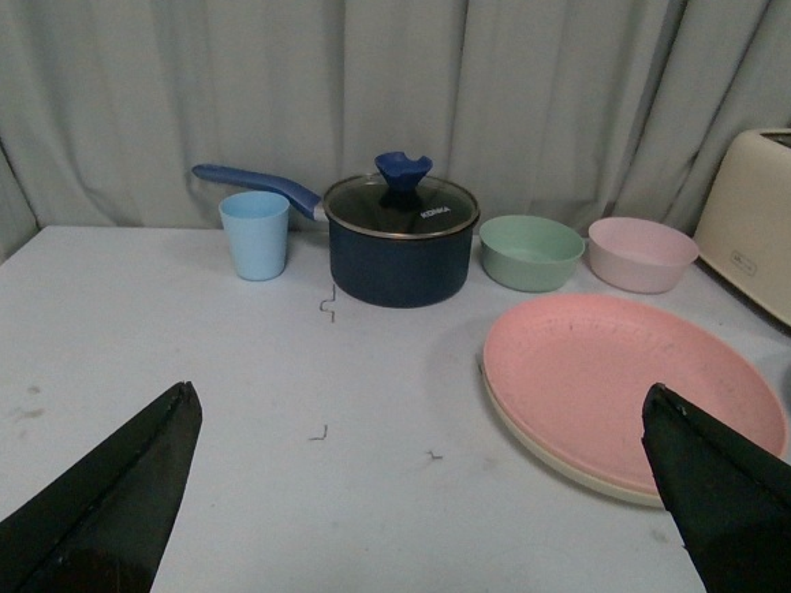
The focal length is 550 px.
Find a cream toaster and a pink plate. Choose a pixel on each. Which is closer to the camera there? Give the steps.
Cream toaster: pixel (747, 227), depth ≈ 58.9 cm
Pink plate: pixel (574, 361), depth ≈ 49.0 cm
Compare the depths: 49.0 < 58.9
Answer: pink plate
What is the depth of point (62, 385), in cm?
47.1
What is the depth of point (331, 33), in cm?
57.1
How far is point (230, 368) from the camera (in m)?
0.49
